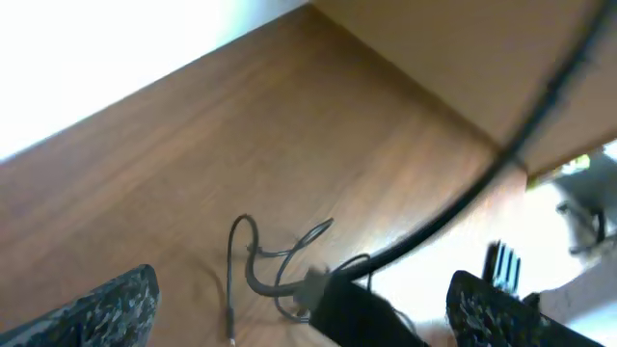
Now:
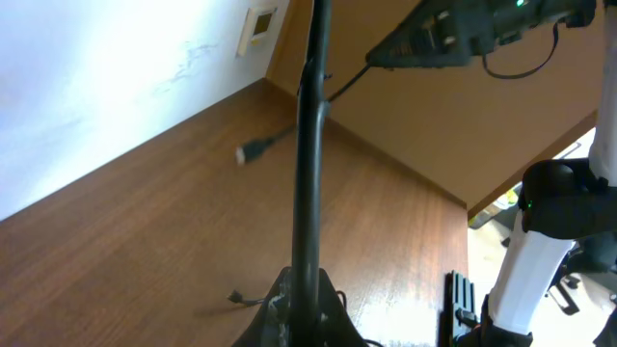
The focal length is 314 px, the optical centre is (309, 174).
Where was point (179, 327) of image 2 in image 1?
[196, 271]
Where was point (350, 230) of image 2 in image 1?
[388, 185]
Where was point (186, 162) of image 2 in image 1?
[214, 96]
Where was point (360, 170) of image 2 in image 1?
[407, 117]
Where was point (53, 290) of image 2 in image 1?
[74, 222]
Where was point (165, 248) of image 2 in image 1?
[186, 188]
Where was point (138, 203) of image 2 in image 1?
[161, 139]
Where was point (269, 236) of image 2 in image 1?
[297, 185]
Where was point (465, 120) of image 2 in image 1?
[547, 66]
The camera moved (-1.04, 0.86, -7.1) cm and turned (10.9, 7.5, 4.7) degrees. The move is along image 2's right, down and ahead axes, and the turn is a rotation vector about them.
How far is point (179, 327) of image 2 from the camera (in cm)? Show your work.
In image 1: (196, 271)
Lens distortion: small
Corrected for the turn = (196, 271) rotated by (-10.9, -7.5, -4.7) degrees = (147, 362)
Parallax in y = 362 - 327 = 35 px
Pixels from centre = 362 - 174 = 188 px
Depth = (focal length · move down - pixels from centre · move ahead) / parallax = (314 · 0.86 - 188 · (-7.1)) / 35 = (270.04 - (-1334.8)) / 35 = 1604.84 / 35 = 45.9 cm
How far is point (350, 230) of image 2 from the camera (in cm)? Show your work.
In image 1: (388, 185)
Lens distortion: small
Corrected for the turn = (388, 185) rotated by (-10.9, -7.5, -4.7) degrees = (350, 240)
Parallax in y = 240 - 230 = 10 px
Pixels from centre = 240 - 174 = 66 px
Depth = (focal length · move down - pixels from centre · move ahead) / parallax = (314 · 0.86 - 66 · (-7.1)) / 10 = (270.04 - (-468.6)) / 10 = 738.64 / 10 = 73.9 cm
